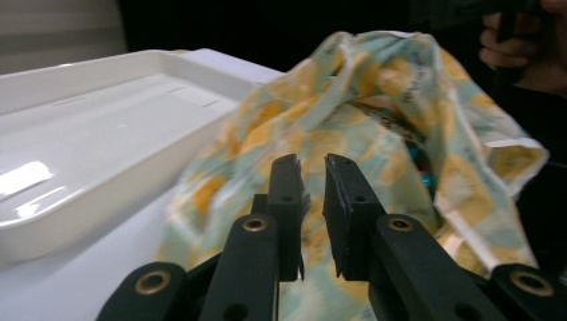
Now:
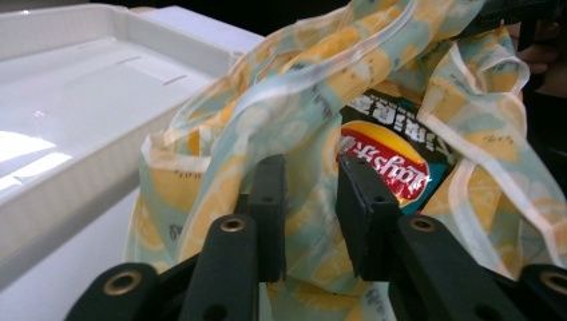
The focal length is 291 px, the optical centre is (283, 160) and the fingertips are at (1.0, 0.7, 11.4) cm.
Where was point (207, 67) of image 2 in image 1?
[235, 94]
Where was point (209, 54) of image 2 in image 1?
[236, 84]
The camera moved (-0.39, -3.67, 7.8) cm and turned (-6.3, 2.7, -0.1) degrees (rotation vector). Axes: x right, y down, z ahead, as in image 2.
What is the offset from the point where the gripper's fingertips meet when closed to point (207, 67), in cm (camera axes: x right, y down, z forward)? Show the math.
Same point in image 1: (235, 94)
Lens distortion: small
Corrected for the turn = (235, 94) rotated by (6.3, -2.7, 0.1) degrees = (219, 58)
Parallax in x = 219 - 207 = 12 px
Pixels from centre = 219 - 283 = -64 px
Depth = (focal length * move right - pixels from centre * move ahead) / parallax = (291 * (-0.39) - (-64) * 7.8) / 12 = (-113.49 - (-499.2)) / 12 = 385.71 / 12 = 32.1 cm
Right of the camera = (x - centre x) * depth / focal length = (207 - 283) * 32.1 / 291 = -8.4 cm
Down from the camera = (y - centre y) * depth / focal length = (67 - 160) * 32.1 / 291 = -10.3 cm
From the fingertips = (right, down, depth) - fingertips = (-8.4, -10.3, 32.1) - (1.0, 0.7, 11.4) = (-9.4, -11.0, 20.7) cm
Between the fingers? no
